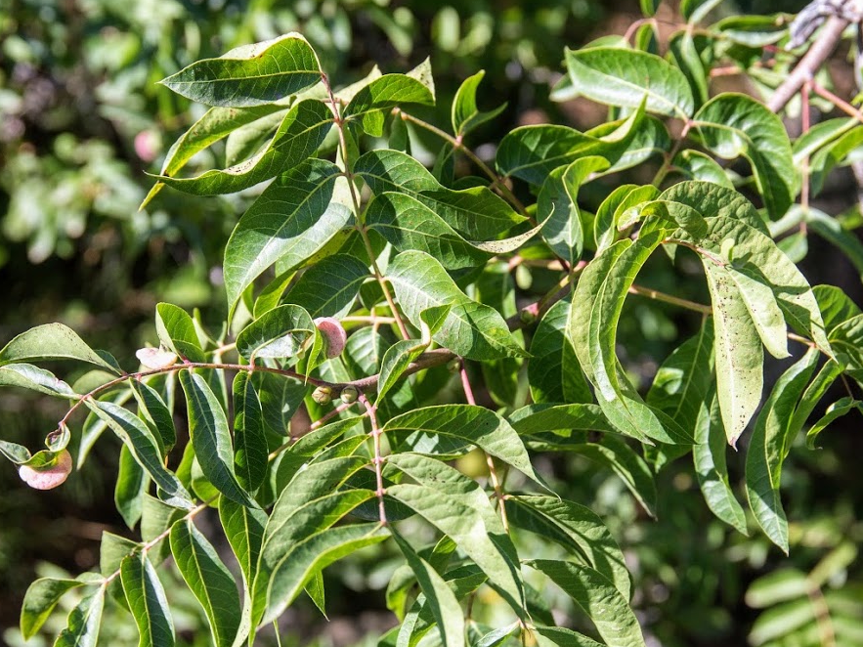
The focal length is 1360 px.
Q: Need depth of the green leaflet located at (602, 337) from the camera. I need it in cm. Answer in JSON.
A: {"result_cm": 38.7}
